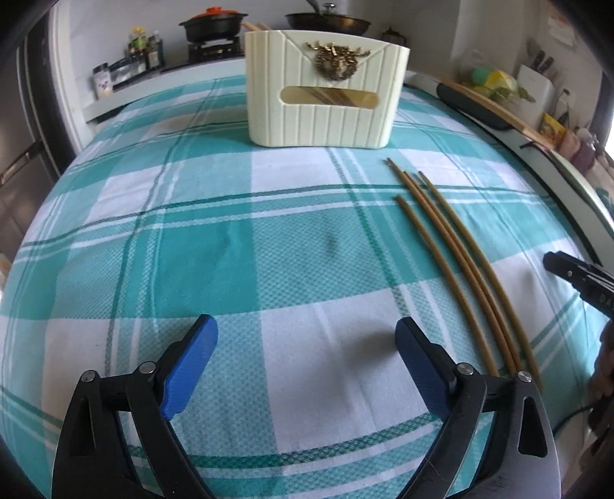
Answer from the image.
Of the two, point <137, 141> and point <325, 60>, which is closest to the camera?

Point <325, 60>.

Which has the larger depth value, point <201, 342> or point <168, 275>?

Point <168, 275>.

Tell me the distance between the camera and point <320, 314>. Answer in centimeters.

12 cm.

Distance between point <325, 60> and point <375, 162> please
Answer in centimeters.

11 cm.

How far does point <375, 162> lie from the point of view of this shot in centimeters?

22 cm.

